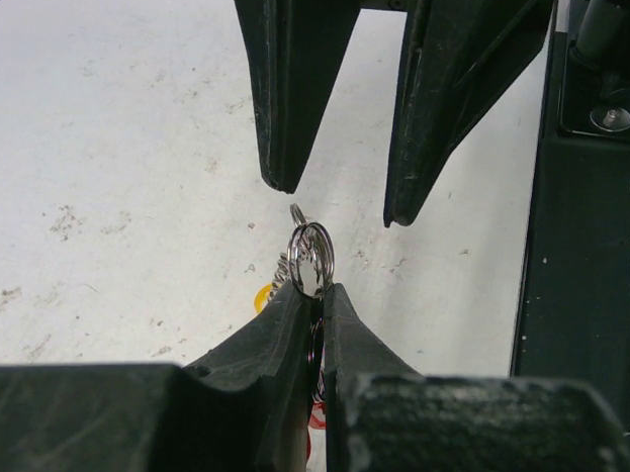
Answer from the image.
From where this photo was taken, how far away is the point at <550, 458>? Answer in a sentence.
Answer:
It's roughly 2.8cm from the lens.
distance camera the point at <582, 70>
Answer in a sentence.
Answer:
Its depth is about 35.9cm.
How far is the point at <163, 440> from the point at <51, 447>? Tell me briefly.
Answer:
Best guess: 0.8cm.
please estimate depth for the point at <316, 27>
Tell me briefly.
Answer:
13.3cm.
